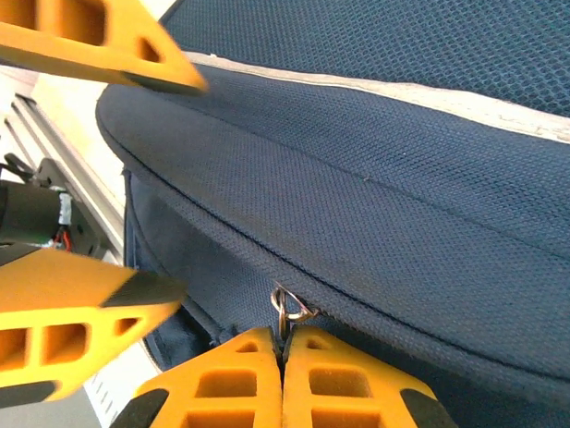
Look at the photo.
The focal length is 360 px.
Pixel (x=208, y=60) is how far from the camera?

Approx. 15.4 centimetres

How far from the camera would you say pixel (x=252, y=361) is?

Approx. 7.2 centimetres

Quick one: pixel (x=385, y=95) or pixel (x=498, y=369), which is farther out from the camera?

Pixel (x=385, y=95)

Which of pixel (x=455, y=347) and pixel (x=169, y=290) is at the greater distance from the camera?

Pixel (x=169, y=290)

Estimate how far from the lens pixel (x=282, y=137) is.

Approx. 11.1 centimetres

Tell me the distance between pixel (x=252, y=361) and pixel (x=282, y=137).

Approx. 6.6 centimetres

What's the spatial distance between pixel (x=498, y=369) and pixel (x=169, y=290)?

Approx. 8.7 centimetres

